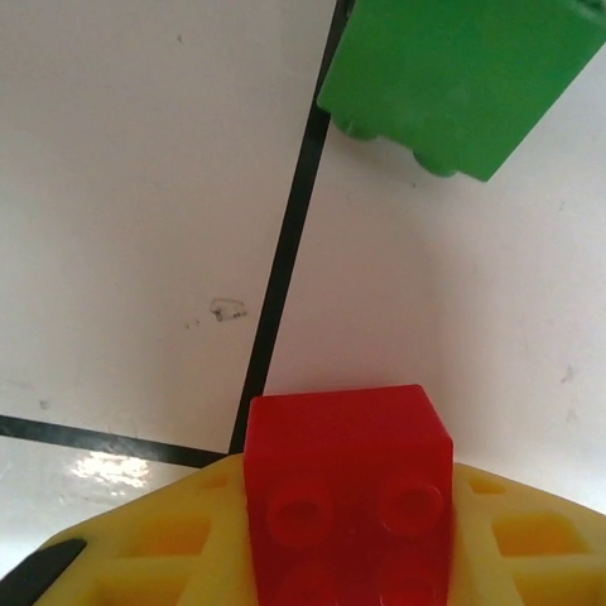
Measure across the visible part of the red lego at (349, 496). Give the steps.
Actual span ≈ 3.0 cm
Endpoints: (246, 496), (450, 496)
Span in pixels = 450 − 246 = 204 px
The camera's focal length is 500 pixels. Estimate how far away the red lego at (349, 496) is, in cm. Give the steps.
Depth = focal length × actual span ÷ span in pixels = 500 × 3.0 ÷ 204 = 7.4 cm
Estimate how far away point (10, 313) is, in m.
0.09
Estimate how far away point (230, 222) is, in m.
0.09
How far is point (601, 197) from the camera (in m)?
0.10
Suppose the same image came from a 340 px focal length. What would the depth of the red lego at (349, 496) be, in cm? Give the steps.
Depth = focal length × actual span ÷ span in pixels = 340 × 3.0 ÷ 204 = 5.0 cm
